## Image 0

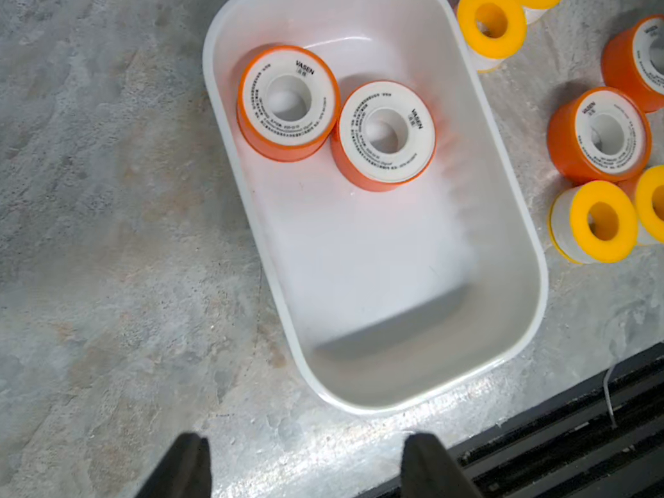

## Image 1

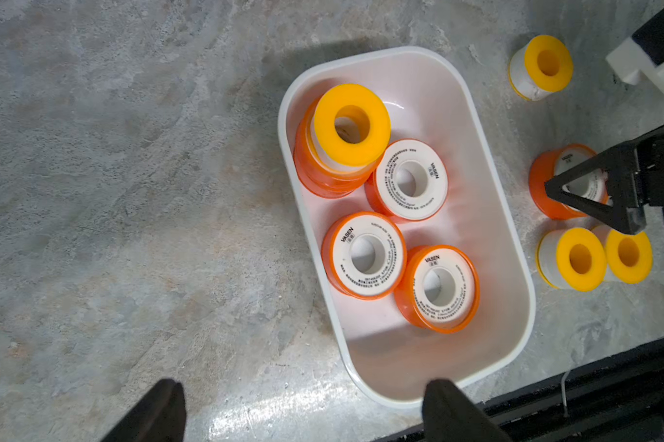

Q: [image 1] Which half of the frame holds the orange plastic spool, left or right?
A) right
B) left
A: A)
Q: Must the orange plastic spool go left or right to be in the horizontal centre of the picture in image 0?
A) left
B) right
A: A)
